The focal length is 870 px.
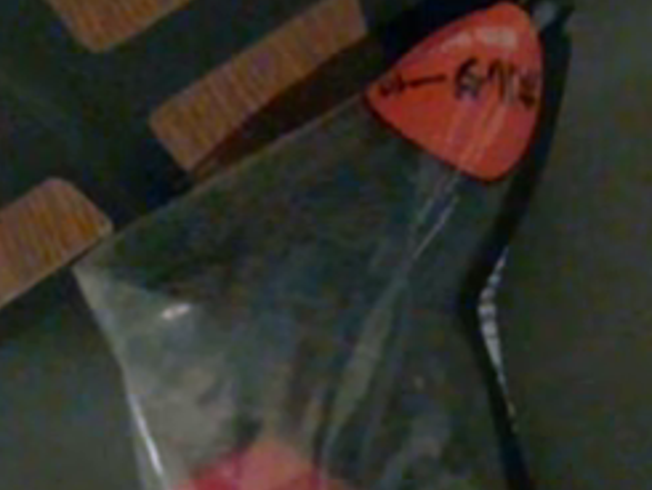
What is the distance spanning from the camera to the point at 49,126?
8.4cm

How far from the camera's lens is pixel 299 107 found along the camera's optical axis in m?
0.099

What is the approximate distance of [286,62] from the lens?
0.094 m

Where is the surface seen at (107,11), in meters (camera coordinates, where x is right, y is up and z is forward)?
(-0.019, 0.020, 0.078)

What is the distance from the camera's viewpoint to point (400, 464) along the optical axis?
75 millimetres

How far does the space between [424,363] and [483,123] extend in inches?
0.96

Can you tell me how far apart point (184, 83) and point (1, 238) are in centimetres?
2.5

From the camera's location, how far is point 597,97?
11.1cm

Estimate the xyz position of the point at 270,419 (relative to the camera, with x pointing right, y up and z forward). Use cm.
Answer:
(-0.5, -1.5, 7.5)

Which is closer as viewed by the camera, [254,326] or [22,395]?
[254,326]

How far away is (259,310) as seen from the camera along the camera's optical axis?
3.06 inches

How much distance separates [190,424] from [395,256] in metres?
0.024

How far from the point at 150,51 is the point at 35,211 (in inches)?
0.83

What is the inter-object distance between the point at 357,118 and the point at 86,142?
0.088ft

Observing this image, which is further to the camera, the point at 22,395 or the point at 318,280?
the point at 22,395

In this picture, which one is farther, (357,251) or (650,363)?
(650,363)

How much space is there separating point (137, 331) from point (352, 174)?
0.025 meters

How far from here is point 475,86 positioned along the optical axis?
8.5 cm

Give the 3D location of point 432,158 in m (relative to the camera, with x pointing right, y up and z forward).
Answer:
(0.010, 0.008, 0.084)

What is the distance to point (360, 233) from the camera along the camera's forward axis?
0.081m

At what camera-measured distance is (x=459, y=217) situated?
83 millimetres
